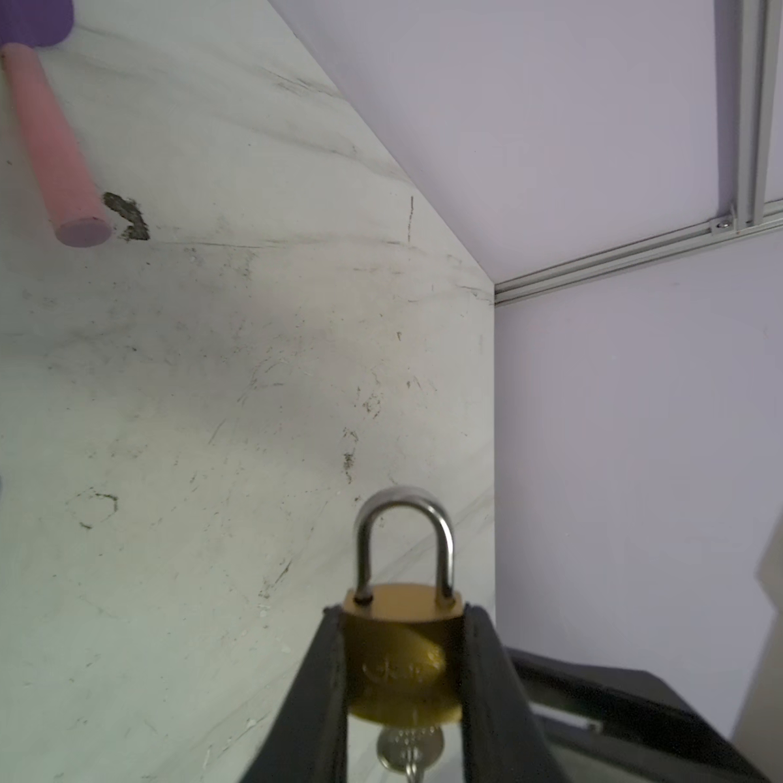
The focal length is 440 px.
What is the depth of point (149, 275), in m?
0.291
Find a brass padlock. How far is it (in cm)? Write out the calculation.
Position in the image: (403, 621)
Edge pixels: (403, 487), (403, 726)
Span in the image = 726 - 487 = 239 px
True span ≈ 4.9 cm
Depth = focal length * true span / span in the image = 440 * 4.9 / 239 = 9.0 cm
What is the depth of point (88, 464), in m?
0.247
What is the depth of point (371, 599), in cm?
9.3
